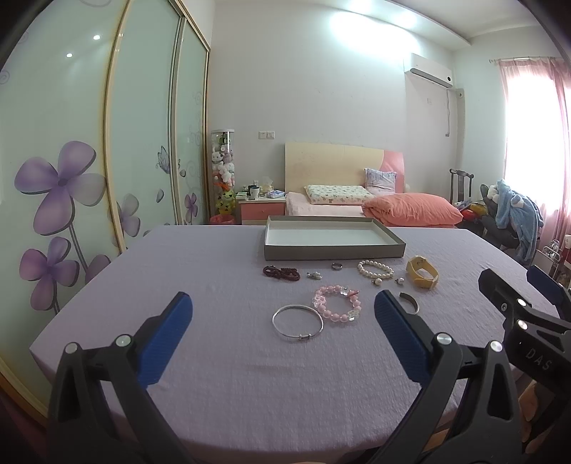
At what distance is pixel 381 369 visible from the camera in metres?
0.20

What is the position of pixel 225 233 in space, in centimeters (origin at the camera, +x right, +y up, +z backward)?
(-16.7, -0.1, -59.4)

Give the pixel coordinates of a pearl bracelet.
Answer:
(375,269)

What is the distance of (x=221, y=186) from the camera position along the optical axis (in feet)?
7.27

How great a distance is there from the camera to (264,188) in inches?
91.08

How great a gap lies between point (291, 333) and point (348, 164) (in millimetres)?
2371

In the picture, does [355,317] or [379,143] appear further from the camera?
[379,143]

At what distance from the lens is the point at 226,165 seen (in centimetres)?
213.5

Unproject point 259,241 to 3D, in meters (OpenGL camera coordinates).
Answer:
(-0.064, -0.020, -0.551)

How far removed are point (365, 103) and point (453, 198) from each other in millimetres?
1677

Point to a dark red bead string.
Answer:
(281, 273)

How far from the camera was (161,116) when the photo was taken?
1.19 m

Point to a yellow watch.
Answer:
(423,276)

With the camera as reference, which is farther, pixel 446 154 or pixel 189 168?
pixel 446 154

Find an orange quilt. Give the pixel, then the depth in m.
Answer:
[410,210], 1.309 m

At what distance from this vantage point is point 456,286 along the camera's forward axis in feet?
1.12

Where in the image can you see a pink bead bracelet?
(337, 308)

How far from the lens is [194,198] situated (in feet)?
6.49

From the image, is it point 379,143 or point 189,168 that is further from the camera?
point 379,143

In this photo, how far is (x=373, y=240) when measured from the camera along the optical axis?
0.56m

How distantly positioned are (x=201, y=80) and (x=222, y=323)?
95.93 inches

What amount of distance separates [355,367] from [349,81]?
2.76 metres

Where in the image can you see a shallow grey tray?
(335,251)
